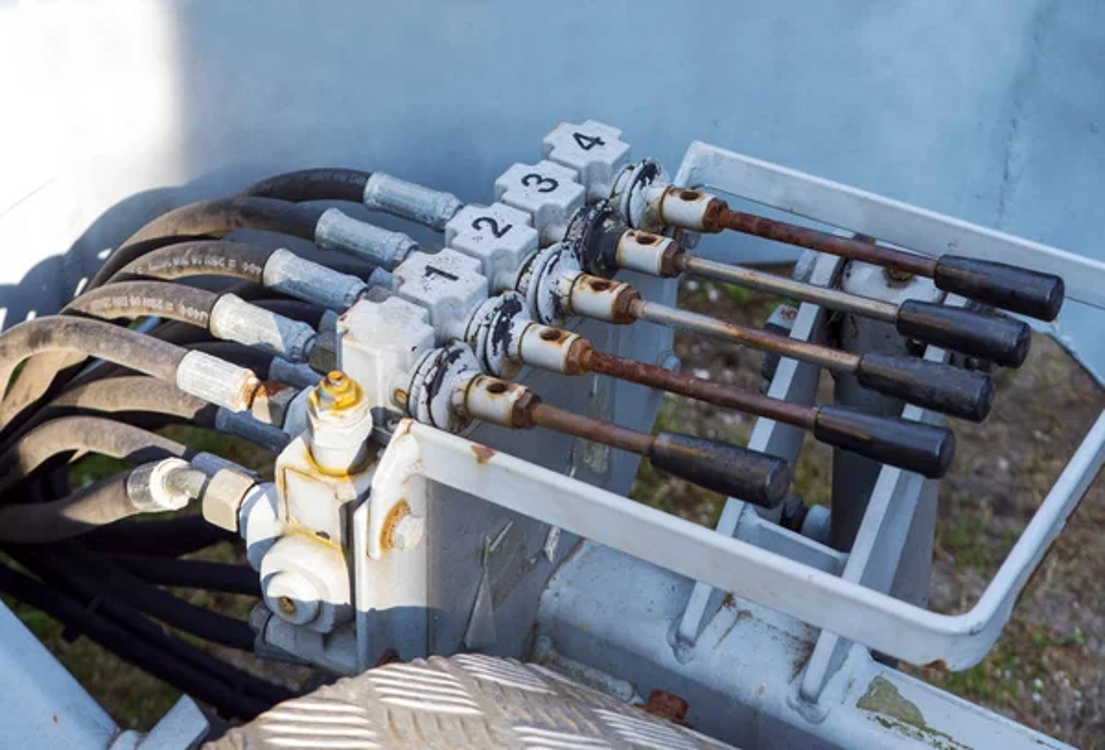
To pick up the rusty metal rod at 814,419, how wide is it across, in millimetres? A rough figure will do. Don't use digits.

Eleven millimetres.

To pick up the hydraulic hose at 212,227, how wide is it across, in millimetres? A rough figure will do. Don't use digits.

Twenty-five millimetres.

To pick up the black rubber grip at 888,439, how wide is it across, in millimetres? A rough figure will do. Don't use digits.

Twenty-four millimetres.

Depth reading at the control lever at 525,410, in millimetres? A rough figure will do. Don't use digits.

One thousand one hundred eight millimetres.

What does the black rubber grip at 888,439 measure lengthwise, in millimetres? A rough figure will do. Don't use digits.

Seventy-five millimetres.

